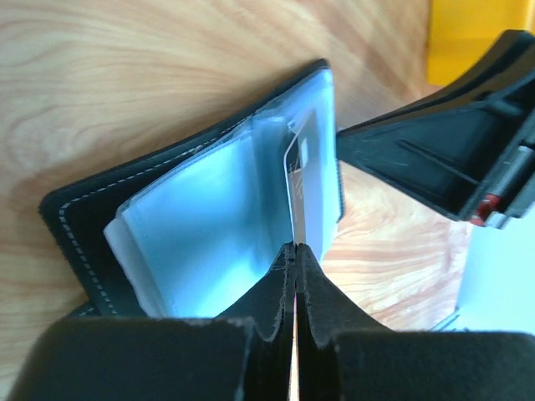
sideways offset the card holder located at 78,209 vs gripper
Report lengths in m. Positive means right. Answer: -0.062
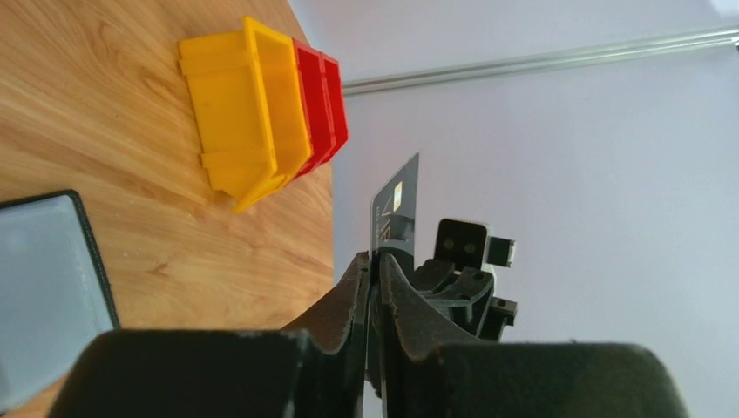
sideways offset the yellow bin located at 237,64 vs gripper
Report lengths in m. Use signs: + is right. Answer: -0.127
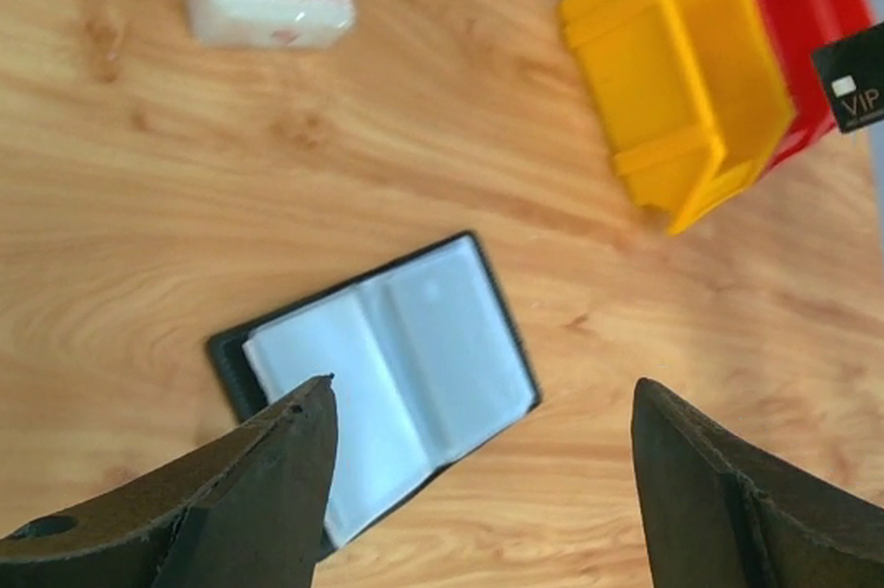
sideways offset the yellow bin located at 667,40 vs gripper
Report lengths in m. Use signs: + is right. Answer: 0.106
